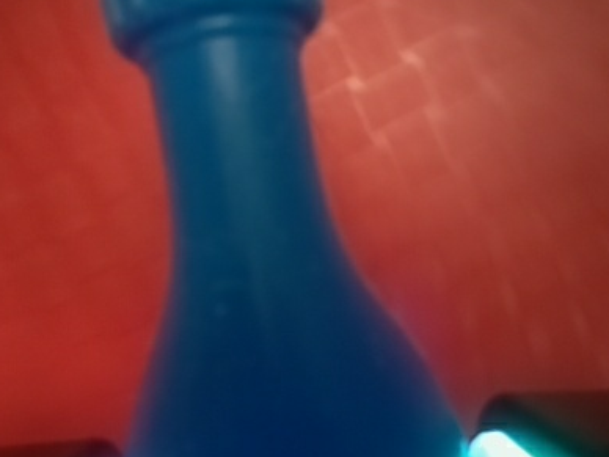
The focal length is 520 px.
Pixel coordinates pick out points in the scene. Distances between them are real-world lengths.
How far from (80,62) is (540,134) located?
0.266ft

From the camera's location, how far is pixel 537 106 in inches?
3.56

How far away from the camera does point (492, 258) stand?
3.58 inches

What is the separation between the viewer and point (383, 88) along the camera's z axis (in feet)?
0.299

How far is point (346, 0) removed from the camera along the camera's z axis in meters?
0.091

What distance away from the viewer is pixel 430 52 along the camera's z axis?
0.091 meters

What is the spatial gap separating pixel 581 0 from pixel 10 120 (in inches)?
4.03

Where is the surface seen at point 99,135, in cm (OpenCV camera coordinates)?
(-3.6, -1.6, 9.3)

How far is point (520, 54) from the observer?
0.090m

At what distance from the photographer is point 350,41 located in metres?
0.091

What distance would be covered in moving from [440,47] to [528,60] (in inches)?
0.60

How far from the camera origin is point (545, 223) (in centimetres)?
9.1

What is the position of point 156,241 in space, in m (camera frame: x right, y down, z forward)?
(-0.026, 0.002, 0.092)

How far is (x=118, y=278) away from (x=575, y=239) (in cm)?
8.2
